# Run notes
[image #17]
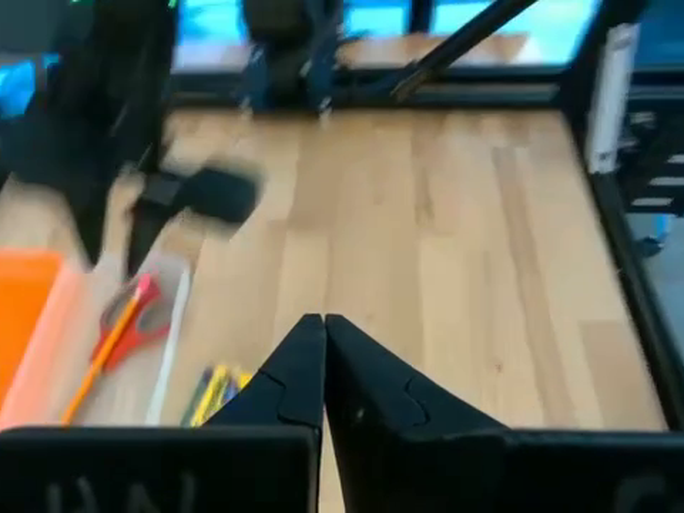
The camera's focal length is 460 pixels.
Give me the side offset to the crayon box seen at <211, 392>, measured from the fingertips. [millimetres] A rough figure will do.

Left by 68 mm

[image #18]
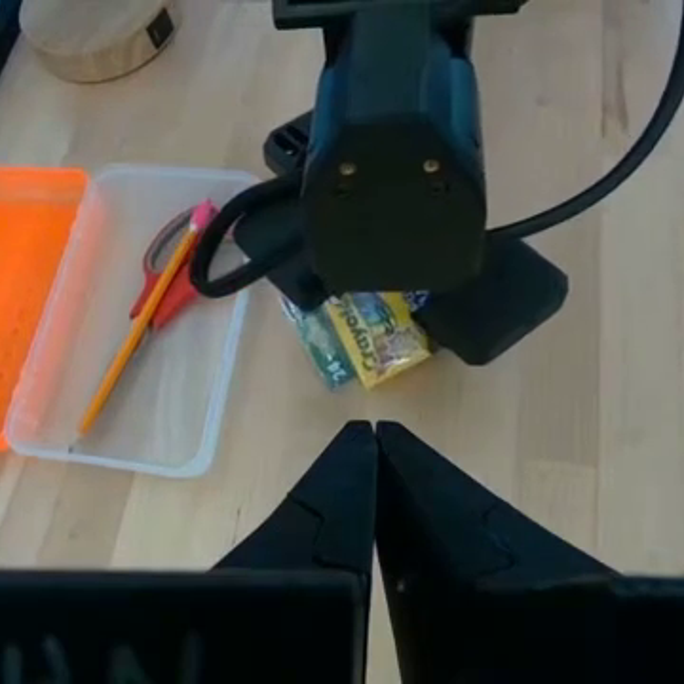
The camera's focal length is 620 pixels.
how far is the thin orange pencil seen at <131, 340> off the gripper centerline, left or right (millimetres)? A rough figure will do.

Left by 137 mm

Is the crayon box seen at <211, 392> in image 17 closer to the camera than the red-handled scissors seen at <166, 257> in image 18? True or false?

True

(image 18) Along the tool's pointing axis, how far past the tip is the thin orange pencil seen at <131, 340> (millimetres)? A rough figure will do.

298 mm

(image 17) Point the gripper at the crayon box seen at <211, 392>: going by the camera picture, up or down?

Down

